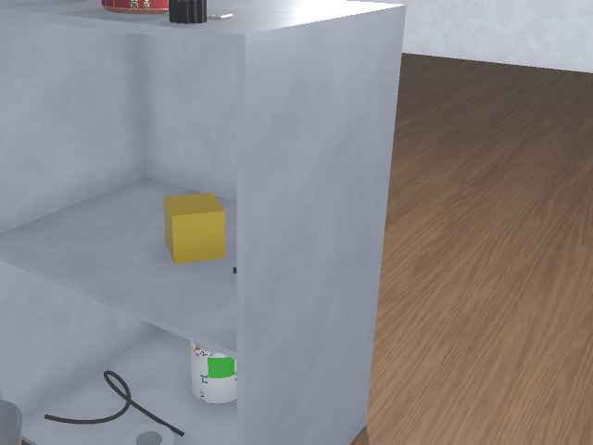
Along the camera's viewing axis, the block at (194, 227) is 68.5 cm out.
Going straight from the spot at pixel (20, 108) to the block at (194, 227) covers 25.2 cm.
A straight line from the spot at pixel (80, 420) to the spot at pixel (5, 402) would be 11.4 cm long.
When the spot at pixel (80, 420) and the spot at pixel (139, 335) are compared by camera distance, the farther is the spot at pixel (139, 335).
The estimated depth of the spot at pixel (5, 402) from the camera is 74.9 cm.
From the lens, the spot at pixel (365, 201) is about 69.3 cm away.
